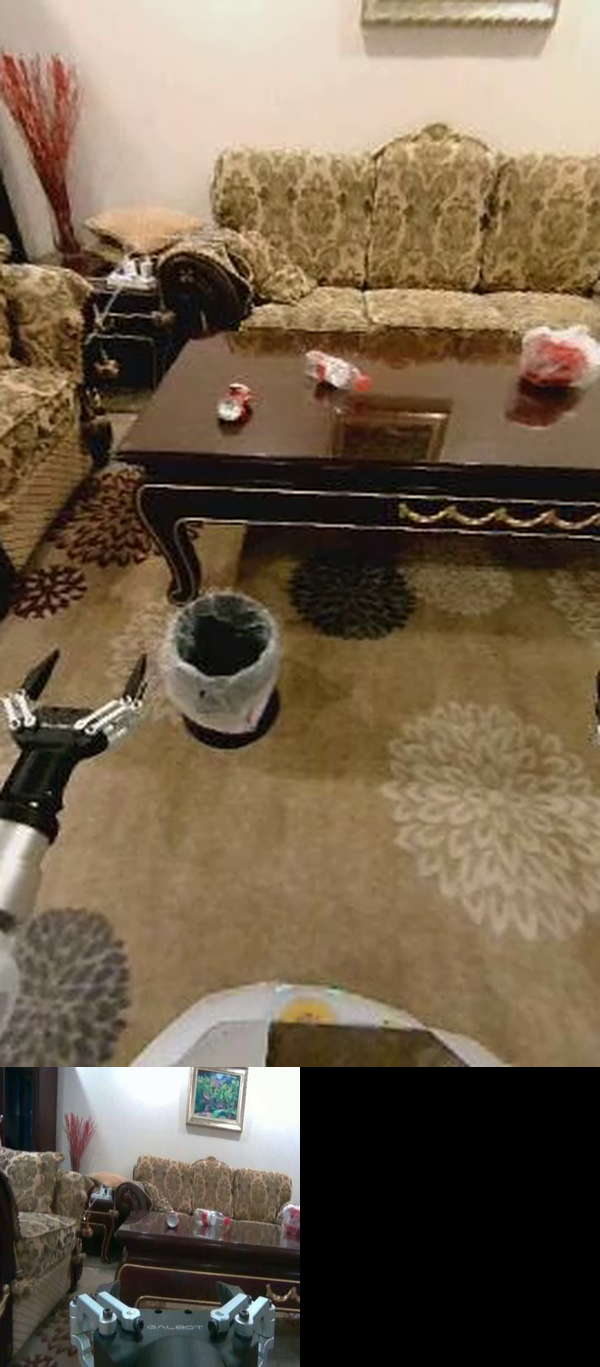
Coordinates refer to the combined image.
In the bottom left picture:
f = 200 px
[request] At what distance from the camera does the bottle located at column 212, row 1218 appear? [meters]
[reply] 1.12 m
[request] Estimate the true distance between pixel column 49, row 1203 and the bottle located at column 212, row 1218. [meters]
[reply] 1.05 m
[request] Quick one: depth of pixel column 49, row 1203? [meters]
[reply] 1.38 m
